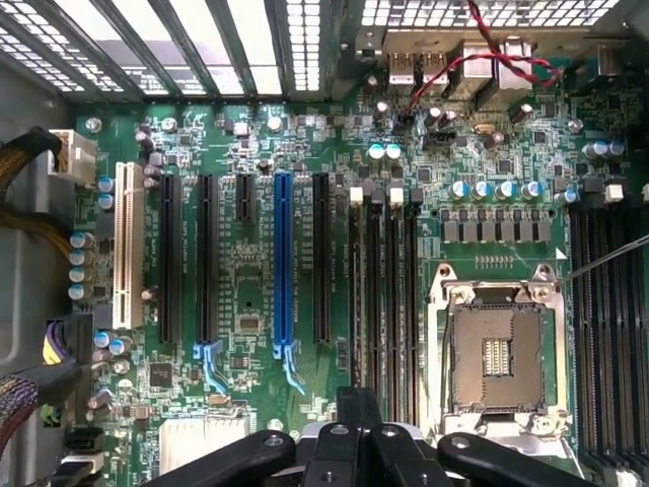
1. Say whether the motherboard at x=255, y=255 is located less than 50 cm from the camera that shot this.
Yes.
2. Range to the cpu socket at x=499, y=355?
21.8 cm.
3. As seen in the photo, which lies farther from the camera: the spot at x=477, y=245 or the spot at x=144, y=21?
The spot at x=477, y=245.
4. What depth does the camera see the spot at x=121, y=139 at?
22.1 cm.
